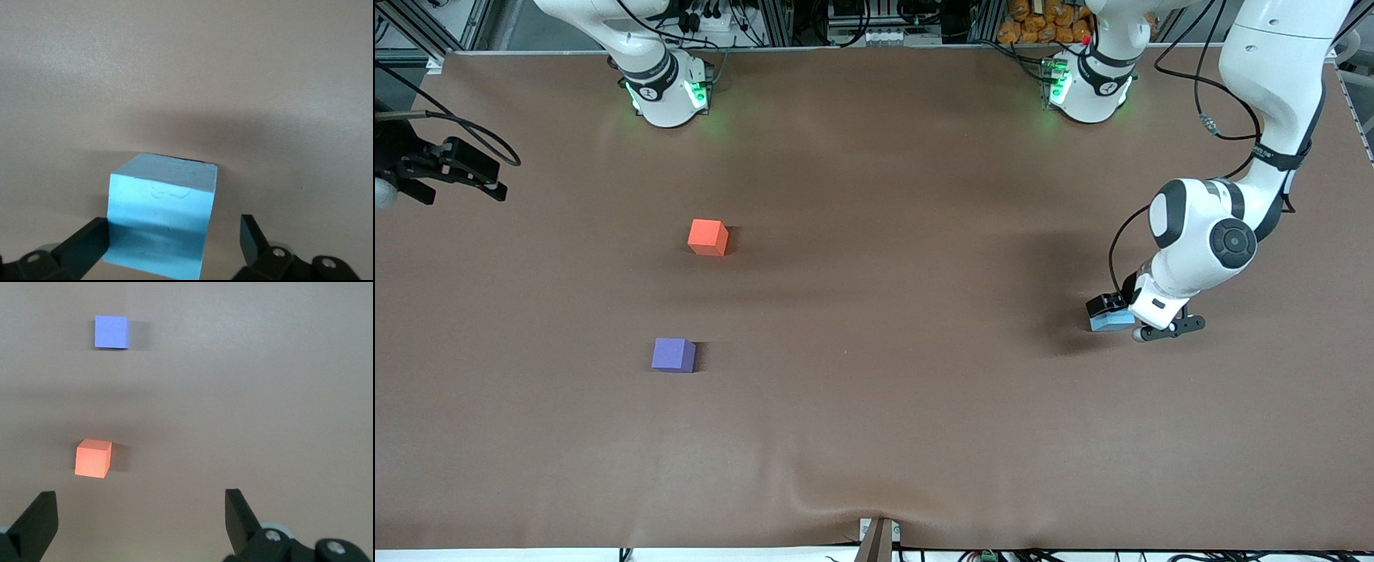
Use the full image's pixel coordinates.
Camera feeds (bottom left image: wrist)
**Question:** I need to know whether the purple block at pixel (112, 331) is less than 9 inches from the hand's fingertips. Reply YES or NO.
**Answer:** NO.

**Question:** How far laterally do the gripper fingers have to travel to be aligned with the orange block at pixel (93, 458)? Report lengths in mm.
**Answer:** 121 to the left

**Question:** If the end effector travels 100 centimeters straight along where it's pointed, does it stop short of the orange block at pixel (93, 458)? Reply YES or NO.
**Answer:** NO.

